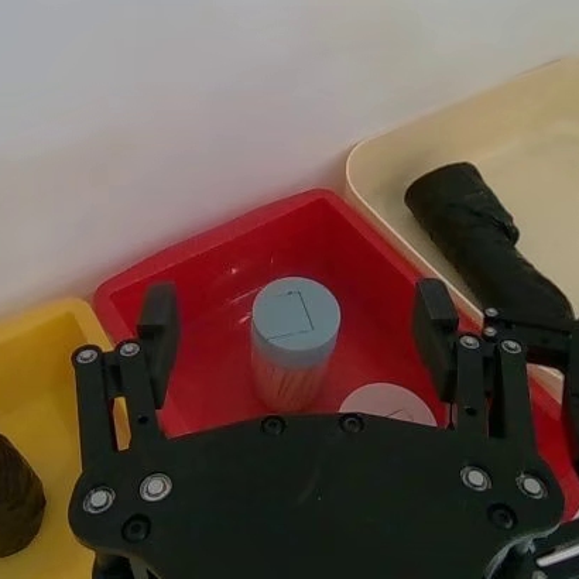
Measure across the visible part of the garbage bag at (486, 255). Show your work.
Actual size ≈ 5.9 cm
Endpoints: (460, 275), (519, 232)
Size in pixels = √((519 - 460)² + (275 - 232)²) = 73 px
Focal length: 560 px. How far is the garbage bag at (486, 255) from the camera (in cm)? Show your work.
Depth = focal length · actual size / size in pixels = 560 · 5.9 / 73 = 45.3 cm
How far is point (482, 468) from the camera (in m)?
0.099
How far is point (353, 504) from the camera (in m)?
0.094
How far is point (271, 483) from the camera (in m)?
0.098
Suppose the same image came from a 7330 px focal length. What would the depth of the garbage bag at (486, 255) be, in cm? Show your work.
Depth = focal length · actual size / size in pixels = 7330 · 5.9 / 73 = 592.4 cm
